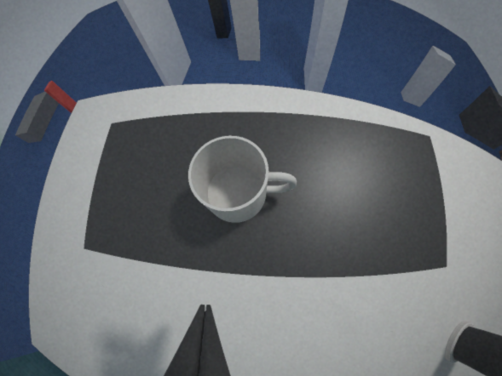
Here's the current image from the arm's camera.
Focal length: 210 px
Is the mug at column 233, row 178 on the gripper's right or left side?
For the mug at column 233, row 178, it's right.
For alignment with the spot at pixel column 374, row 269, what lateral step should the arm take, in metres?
My estimate is 0.238 m right.
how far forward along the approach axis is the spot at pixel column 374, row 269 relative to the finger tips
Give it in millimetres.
Something like 105 mm.
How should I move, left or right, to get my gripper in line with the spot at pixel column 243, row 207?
Right, that's it.
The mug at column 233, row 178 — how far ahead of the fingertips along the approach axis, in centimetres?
It's 19.5 cm.
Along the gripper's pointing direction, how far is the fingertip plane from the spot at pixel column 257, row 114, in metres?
Estimated 0.242 m.
